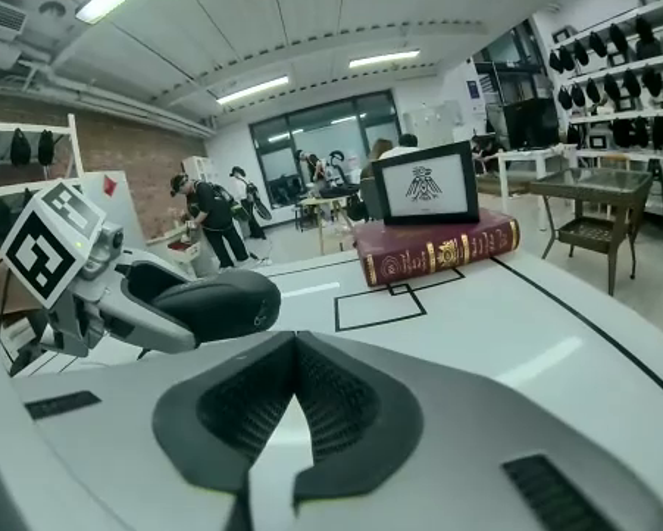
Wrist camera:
How far are the spot at (337, 90) and the case at (216, 302) from each other? Give it in feet. Answer in a sentence.
Between the spot at (337, 90) and the case at (216, 302), the distance is 16.5 feet.
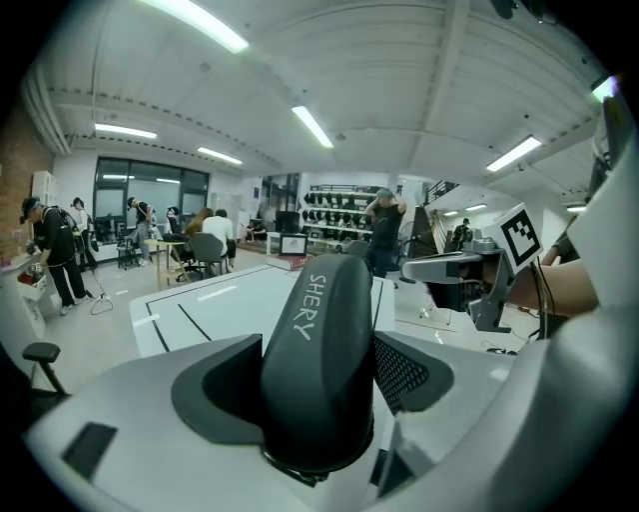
How far are the spot at (436, 162) and the spot at (270, 309) from each other? Give it in feet. Answer in a sentence.
Between the spot at (436, 162) and the spot at (270, 309), the distance is 14.0 feet.
